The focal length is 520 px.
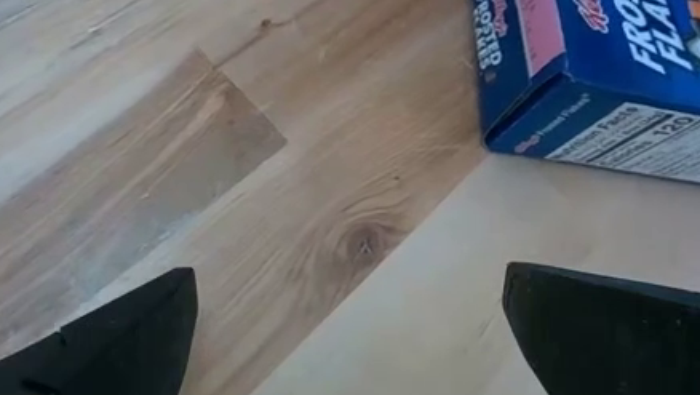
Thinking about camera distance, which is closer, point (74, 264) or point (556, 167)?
point (74, 264)

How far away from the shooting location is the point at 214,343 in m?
0.13

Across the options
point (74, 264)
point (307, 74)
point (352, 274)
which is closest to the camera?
point (74, 264)

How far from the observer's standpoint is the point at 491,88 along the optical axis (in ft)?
0.56

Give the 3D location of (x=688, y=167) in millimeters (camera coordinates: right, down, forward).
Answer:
(111, -10, 181)

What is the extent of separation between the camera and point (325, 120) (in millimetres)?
160

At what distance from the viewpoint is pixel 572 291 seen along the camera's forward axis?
0.286ft

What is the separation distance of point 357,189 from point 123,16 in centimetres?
8.9

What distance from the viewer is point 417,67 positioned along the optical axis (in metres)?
0.18

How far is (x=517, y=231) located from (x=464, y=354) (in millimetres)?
44

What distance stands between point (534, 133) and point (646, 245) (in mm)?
58

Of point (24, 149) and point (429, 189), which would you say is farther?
point (429, 189)

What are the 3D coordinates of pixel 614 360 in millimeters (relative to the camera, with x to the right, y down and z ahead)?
(38, 24, 78)

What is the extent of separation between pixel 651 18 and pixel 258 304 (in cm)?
13.7

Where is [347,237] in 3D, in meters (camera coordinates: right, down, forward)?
(-0.001, 0.011, 0.148)

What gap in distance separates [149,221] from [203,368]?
4.0cm

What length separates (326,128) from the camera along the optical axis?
0.16 meters

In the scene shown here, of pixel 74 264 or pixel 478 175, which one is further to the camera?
pixel 478 175

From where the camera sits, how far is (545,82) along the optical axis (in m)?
0.15

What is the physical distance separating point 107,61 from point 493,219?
126 mm

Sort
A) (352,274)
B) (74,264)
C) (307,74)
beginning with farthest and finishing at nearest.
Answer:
(307,74) → (352,274) → (74,264)

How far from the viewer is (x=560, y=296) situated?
90 mm

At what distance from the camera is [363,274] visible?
0.15 m
